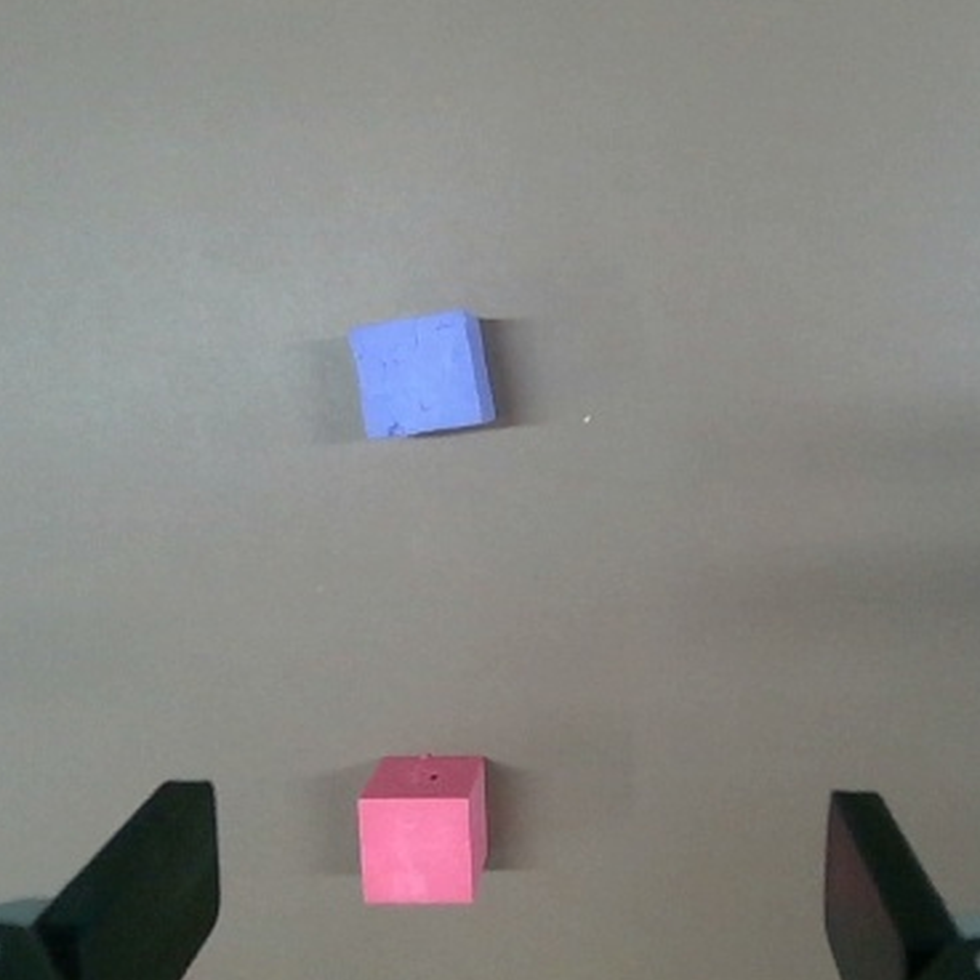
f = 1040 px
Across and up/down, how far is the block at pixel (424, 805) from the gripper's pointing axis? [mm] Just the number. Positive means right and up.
(-77, -154)
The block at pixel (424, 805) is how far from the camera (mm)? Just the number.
545
